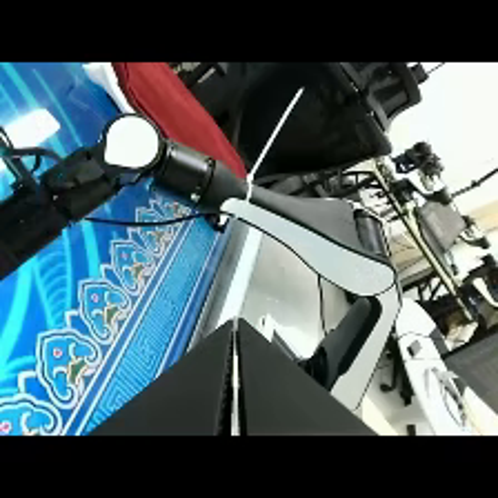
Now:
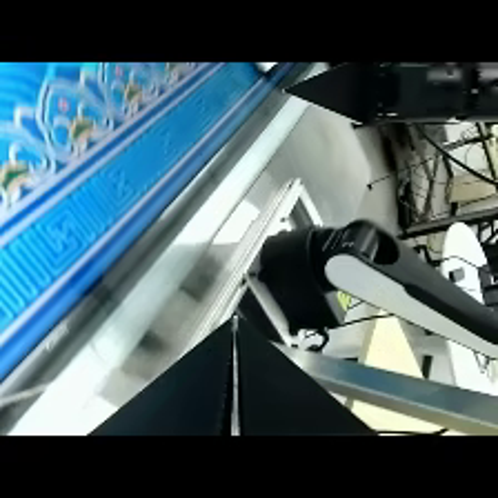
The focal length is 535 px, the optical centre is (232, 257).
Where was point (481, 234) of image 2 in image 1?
[422, 295]
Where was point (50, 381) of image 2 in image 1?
out of view
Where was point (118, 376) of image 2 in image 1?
out of view
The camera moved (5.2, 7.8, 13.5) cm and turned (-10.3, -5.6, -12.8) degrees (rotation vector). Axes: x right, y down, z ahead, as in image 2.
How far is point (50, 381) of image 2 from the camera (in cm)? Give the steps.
In image 1: out of view, so can't triangulate
Depth by eye ≈ 45.2 cm
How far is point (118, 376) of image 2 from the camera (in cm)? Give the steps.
In image 1: out of view, so can't triangulate
Depth by eye ≈ 51.0 cm
